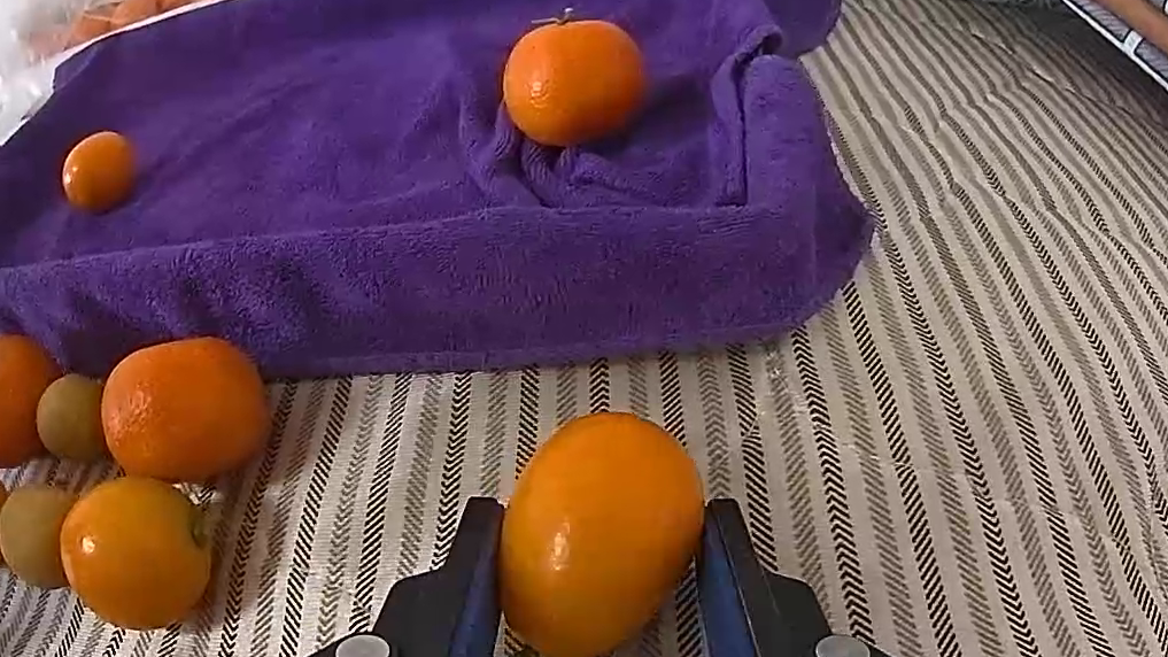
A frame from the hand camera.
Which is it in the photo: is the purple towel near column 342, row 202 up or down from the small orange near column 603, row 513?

Up.

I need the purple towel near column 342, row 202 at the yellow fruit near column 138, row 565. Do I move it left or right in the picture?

Left.

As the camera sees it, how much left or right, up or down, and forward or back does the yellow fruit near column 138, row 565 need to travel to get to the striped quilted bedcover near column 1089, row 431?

20.4 centimeters right / 2.4 centimeters up / 2.0 centimeters forward.

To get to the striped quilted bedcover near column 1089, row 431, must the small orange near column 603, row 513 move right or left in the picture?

Right.

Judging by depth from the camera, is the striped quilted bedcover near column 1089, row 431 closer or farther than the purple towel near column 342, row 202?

Closer.

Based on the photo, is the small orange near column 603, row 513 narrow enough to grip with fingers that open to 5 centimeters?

Yes.

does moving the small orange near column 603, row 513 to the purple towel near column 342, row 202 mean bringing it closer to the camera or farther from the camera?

Farther.

